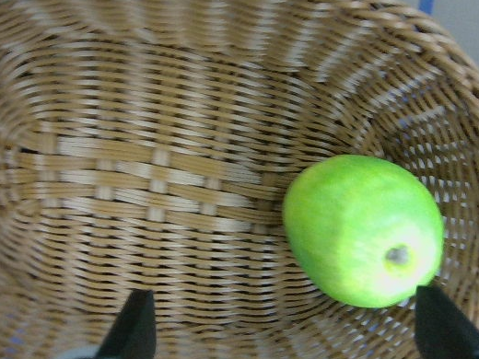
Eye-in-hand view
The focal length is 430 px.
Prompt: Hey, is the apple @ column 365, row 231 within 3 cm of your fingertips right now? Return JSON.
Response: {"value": false}

